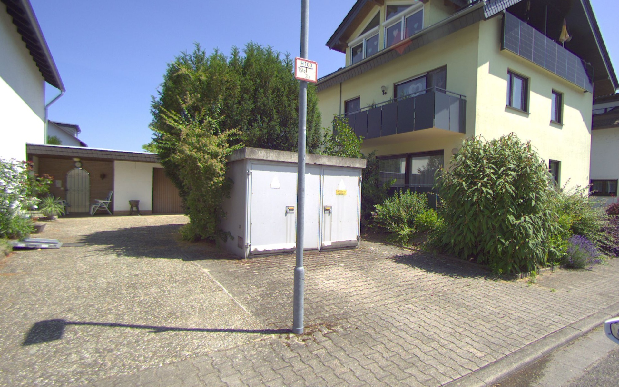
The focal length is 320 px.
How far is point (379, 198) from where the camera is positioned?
9856 mm

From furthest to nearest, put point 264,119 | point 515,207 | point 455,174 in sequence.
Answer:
point 264,119 > point 455,174 > point 515,207

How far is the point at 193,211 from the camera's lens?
736 centimetres

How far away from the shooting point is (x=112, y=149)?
13.0 metres

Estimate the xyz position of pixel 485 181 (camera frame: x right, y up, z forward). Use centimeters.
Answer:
(324, 26, 593)

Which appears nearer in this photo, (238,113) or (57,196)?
(238,113)

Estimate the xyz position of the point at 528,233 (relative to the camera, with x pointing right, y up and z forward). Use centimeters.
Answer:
(387, -64, 567)

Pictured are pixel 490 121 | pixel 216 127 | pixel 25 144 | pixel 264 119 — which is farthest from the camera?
pixel 25 144

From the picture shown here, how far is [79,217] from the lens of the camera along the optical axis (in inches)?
496

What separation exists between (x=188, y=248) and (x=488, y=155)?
662 centimetres

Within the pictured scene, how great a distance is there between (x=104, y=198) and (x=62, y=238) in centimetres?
682

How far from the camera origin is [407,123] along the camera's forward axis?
10.1 metres

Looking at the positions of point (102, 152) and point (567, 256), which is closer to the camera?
point (567, 256)

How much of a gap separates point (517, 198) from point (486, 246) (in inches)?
41.0

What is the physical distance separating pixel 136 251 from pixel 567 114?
56.8 ft

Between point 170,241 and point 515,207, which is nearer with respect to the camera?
point 515,207

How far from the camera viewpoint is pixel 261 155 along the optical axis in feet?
20.3

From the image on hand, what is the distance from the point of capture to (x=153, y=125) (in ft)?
24.4

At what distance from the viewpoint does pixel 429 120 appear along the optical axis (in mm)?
9332

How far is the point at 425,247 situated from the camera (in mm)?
7428

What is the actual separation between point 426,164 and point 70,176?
51.4 feet

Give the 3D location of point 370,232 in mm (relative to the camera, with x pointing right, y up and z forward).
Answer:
(1717, -1014, 9273)

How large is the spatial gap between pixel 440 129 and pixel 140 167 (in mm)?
12979
